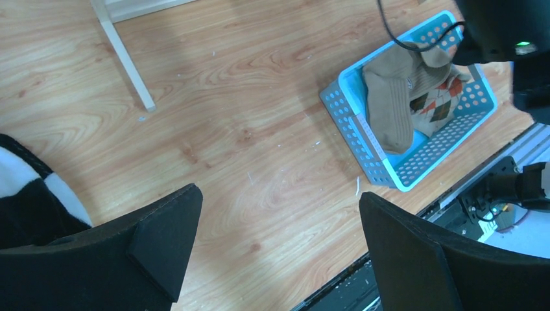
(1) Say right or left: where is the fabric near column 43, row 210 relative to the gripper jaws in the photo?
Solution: Left
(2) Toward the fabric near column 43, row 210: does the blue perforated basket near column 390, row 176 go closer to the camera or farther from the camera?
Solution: Closer
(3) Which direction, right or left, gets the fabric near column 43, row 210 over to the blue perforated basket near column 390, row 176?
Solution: Right
